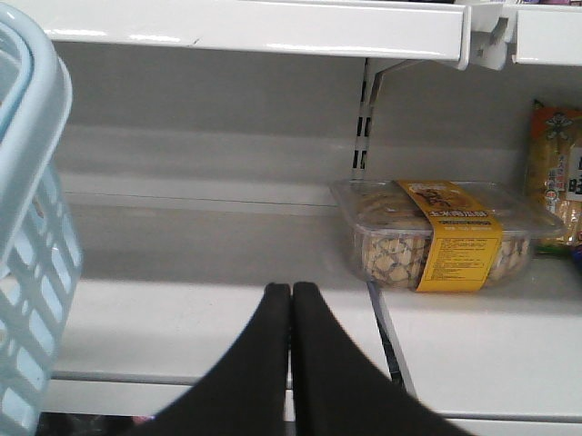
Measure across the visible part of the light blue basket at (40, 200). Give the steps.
Actual size ≈ 16.6 cm
Opposite edges: (40, 29), (40, 410)
Apparent size = 410 - 29 = 381 px
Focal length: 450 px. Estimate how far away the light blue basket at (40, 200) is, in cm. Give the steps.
Distance = focal length × actual size / apparent size = 450 × 16.6 / 381 = 19.6 cm
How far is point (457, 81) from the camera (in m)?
0.609
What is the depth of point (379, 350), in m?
0.420
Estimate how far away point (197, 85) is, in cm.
61.6
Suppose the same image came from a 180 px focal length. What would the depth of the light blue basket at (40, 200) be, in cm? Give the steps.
Distance = focal length × actual size / apparent size = 180 × 16.6 / 381 = 7.8 cm
